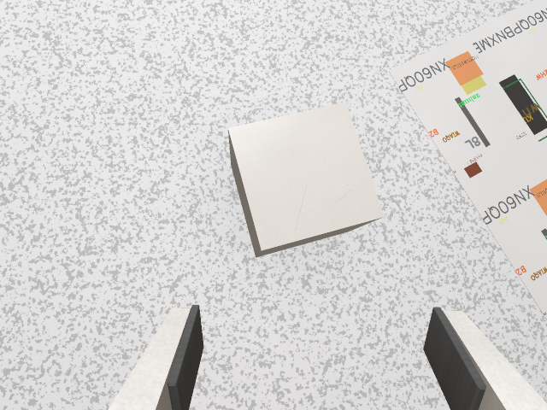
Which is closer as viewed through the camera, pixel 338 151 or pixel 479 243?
pixel 338 151

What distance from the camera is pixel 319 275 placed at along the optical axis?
0.603 feet

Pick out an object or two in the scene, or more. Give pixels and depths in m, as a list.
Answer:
- cube (302, 178): 0.141 m

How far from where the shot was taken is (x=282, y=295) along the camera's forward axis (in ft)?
0.59

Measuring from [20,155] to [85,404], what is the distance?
12.2cm

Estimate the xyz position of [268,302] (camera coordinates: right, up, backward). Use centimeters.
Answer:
(-0.2, -4.8, -17.9)

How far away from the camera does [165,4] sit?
20.5 cm

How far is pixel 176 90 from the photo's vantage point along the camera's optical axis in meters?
0.20

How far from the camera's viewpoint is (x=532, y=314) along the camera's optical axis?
0.19 meters

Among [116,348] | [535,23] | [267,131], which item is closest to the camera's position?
[267,131]

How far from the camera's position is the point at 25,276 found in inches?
6.75

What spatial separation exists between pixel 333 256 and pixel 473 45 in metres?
0.15

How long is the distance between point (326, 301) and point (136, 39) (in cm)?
17.1

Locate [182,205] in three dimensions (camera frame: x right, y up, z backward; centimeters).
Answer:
(-4.6, 0.0, -18.4)

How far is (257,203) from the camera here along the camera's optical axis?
138 millimetres

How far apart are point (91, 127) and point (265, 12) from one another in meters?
0.12

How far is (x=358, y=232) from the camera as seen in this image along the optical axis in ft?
0.62
